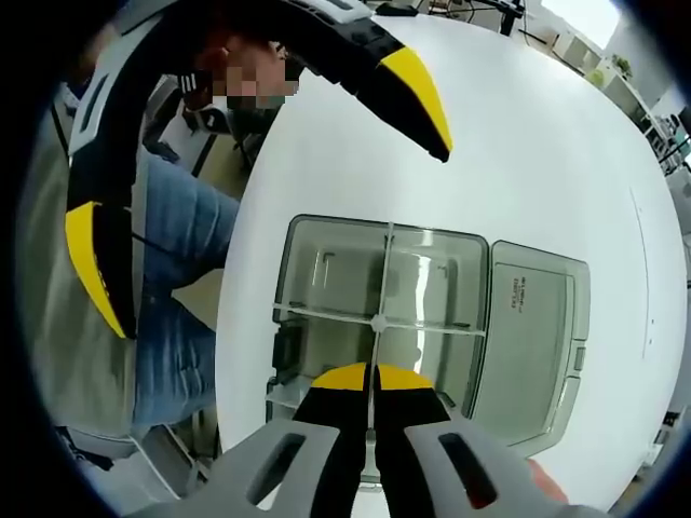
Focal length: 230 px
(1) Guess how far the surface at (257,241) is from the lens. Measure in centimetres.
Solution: ~17.7 cm
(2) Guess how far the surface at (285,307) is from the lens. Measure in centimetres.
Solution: ~11.2 cm
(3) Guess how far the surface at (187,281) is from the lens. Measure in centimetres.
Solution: ~29.6 cm
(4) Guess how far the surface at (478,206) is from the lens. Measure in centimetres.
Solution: ~17.2 cm
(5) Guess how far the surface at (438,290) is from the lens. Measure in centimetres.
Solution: ~16.0 cm
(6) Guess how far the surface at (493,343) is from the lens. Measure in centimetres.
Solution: ~13.1 cm
